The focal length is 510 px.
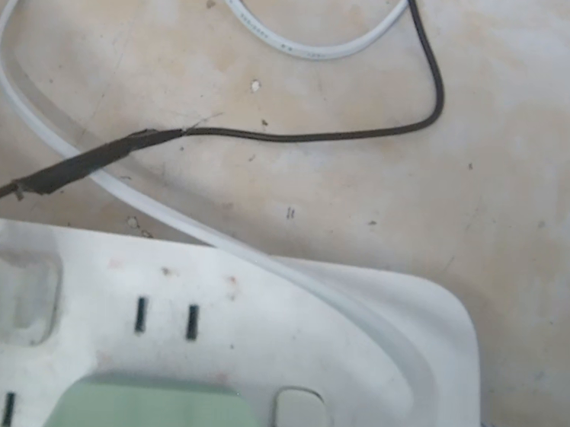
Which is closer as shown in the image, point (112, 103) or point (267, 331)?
point (267, 331)

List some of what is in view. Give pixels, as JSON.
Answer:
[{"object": "strip", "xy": [341, 321]}, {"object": "green plug", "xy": [143, 416]}]

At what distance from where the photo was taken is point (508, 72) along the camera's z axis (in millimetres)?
193

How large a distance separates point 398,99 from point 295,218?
53 mm

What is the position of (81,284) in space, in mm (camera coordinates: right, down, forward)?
(-51, 17, 124)

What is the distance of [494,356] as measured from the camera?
17.1 cm

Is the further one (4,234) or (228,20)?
(228,20)

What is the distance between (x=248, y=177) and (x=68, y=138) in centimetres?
6.1

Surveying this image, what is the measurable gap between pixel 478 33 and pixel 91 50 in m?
0.14

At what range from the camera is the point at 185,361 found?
126 millimetres

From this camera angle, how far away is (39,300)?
0.12 metres

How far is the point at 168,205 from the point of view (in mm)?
156

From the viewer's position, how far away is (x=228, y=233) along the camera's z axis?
16.3 cm

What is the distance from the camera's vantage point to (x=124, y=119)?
16.4 centimetres

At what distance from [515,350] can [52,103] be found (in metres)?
0.16

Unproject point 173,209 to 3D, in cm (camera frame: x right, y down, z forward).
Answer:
(-3.6, -0.1, 16.1)

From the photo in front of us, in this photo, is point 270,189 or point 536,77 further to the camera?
point 536,77

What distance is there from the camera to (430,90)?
0.19 meters
